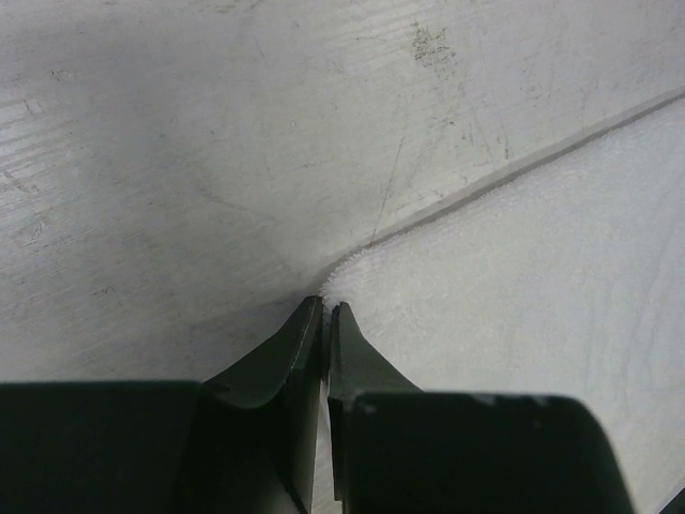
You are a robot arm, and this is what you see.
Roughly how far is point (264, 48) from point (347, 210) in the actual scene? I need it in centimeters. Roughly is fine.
They're about 6 centimeters apart.

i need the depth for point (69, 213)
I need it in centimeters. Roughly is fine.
Maybe 11 centimeters.

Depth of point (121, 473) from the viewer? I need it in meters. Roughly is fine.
It's 0.03 meters away.

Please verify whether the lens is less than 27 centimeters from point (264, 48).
yes

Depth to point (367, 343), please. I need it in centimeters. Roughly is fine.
About 10 centimeters.

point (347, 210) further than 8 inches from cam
no

